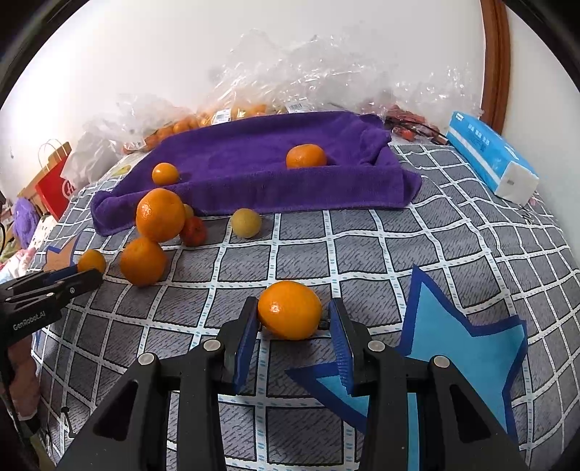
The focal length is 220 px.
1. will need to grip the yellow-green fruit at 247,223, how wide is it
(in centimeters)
2.5
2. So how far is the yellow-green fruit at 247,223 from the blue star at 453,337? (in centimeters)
16.6
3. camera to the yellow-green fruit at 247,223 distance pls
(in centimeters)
17.0
